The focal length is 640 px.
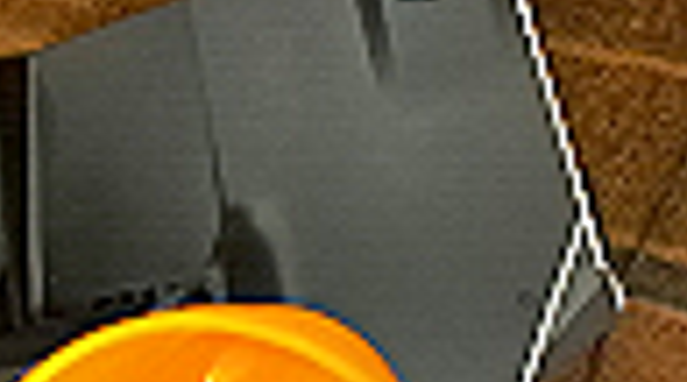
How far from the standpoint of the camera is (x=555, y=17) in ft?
2.126

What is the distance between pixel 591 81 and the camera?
63.7cm

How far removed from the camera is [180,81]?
0.505 meters

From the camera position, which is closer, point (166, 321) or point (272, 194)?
point (166, 321)

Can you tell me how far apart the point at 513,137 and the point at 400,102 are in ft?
0.246

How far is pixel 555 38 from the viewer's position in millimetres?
647

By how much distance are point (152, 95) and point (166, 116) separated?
25 millimetres

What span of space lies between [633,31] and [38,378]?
65.1 centimetres

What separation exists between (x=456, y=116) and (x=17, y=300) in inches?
14.42

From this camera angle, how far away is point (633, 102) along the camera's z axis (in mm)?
627

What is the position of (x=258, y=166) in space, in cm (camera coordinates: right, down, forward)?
(-5.8, -1.7, 43.8)

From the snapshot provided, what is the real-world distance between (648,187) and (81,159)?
1.697ft

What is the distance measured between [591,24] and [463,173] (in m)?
0.330

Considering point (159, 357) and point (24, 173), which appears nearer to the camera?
point (159, 357)

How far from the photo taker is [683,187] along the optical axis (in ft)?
2.011

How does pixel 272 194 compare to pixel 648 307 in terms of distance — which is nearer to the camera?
pixel 272 194

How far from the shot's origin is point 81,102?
0.535 metres

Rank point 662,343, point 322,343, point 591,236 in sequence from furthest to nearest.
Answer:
point 662,343 > point 591,236 > point 322,343

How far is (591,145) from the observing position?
0.635 m

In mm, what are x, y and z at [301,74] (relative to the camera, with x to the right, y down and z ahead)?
(-29, -80, 440)

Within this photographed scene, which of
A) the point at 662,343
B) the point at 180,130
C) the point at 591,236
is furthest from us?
the point at 662,343

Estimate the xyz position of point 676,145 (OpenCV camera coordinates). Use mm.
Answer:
(315, -43, 616)

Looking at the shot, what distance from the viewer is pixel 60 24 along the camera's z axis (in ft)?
2.717
